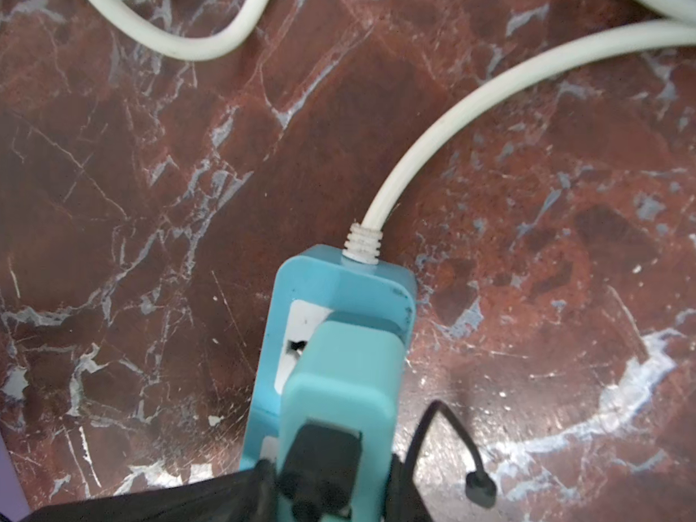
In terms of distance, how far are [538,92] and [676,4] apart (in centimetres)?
3.8

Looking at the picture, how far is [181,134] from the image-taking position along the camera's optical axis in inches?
6.45

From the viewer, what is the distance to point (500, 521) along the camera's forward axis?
6.31 inches

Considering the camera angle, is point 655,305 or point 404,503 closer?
point 404,503

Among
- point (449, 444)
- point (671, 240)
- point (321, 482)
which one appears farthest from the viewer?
point (449, 444)

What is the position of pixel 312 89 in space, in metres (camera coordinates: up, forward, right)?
(0.064, 0.152, -0.015)

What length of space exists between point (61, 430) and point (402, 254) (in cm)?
20.0

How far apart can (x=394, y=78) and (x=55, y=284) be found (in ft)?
0.612

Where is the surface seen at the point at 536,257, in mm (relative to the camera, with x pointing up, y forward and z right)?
(1, 146, 69)

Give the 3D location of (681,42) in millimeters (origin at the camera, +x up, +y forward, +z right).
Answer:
(62, 121, 101)

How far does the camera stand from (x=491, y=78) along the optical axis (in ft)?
0.461

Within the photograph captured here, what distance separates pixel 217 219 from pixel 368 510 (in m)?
0.123

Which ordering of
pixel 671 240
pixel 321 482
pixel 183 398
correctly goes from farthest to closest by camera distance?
pixel 183 398, pixel 671 240, pixel 321 482

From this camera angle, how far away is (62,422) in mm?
195

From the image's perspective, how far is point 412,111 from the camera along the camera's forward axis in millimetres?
146

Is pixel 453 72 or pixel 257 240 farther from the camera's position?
pixel 257 240

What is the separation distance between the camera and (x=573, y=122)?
0.452 ft

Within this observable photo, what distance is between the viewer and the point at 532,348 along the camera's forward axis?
0.150 metres

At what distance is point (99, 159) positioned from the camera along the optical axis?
0.565 feet

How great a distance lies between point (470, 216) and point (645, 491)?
115 mm

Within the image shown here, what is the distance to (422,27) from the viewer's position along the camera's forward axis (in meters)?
0.142

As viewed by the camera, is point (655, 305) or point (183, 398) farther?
point (183, 398)

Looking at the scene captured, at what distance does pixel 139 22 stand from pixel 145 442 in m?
0.175
